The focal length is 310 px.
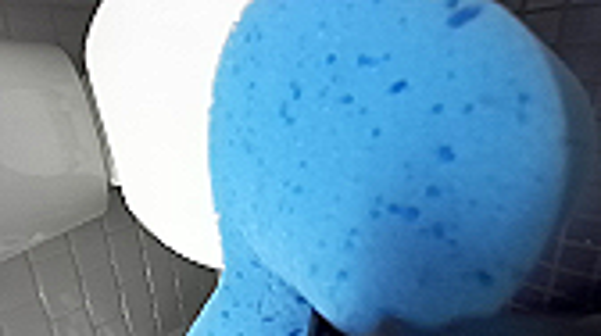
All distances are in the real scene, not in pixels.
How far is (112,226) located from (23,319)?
259 mm

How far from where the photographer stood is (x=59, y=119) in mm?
543

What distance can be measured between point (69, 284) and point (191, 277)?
0.356 meters

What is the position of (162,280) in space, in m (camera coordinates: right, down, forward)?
(-0.395, 0.336, 0.951)

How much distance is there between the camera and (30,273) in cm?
69.0

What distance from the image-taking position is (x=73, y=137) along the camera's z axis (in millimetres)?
561

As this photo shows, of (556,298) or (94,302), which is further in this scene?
(94,302)

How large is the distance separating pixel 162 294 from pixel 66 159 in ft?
1.870

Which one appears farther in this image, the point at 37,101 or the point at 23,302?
the point at 23,302

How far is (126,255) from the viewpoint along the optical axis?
2.810 ft

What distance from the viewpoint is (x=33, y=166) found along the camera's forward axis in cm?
52.2

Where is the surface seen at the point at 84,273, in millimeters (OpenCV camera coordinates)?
(-521, 258, 778)

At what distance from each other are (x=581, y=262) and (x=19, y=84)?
3.125 ft

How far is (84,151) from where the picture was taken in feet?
1.892

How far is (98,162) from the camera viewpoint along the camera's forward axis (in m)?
0.597

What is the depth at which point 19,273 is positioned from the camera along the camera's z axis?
2.213 ft

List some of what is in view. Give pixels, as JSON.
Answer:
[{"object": "white lid", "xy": [152, 116]}, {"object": "sponge", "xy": [395, 169]}]
